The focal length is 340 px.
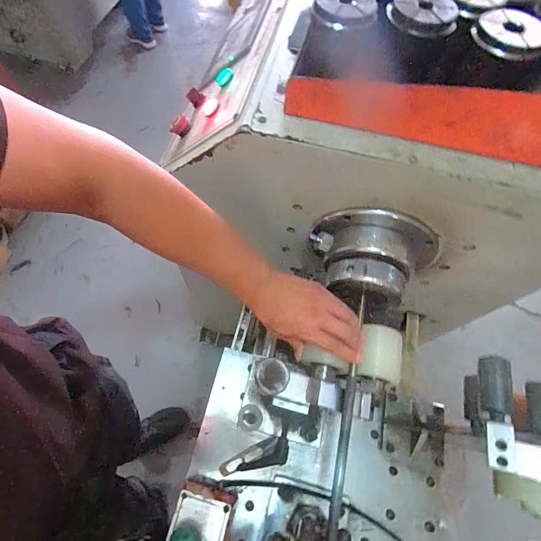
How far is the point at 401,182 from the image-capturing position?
1.447 feet

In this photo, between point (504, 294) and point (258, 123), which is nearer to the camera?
point (258, 123)

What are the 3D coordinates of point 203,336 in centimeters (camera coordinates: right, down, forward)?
(-27.5, 26.2, 137.9)

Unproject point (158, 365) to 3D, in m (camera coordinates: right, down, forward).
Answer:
(-0.445, 0.372, 1.343)

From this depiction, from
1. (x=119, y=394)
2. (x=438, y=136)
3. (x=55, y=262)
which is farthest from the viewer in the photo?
(x=55, y=262)

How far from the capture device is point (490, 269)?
0.562 m

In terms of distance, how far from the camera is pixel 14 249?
1.436m

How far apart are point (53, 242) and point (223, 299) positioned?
82.8cm

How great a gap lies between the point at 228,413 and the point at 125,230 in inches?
15.29

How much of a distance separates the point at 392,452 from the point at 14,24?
2602 millimetres

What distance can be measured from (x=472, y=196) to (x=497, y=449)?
28.2 cm

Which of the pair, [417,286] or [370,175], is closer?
[370,175]

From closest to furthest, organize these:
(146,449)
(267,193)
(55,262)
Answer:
1. (267,193)
2. (146,449)
3. (55,262)

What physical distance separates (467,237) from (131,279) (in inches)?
53.32

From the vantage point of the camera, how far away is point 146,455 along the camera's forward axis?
3.867 ft

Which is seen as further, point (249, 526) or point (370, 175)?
point (249, 526)

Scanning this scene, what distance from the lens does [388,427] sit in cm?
60.6

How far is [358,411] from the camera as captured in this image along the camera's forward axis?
1.593ft

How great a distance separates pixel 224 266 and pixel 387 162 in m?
0.233

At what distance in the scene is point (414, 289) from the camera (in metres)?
0.663

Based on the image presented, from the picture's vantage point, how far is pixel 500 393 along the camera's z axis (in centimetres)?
41.6

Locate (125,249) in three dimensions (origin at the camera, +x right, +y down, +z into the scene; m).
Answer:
(-0.673, -0.097, 1.544)

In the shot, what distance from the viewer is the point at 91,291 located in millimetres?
1482
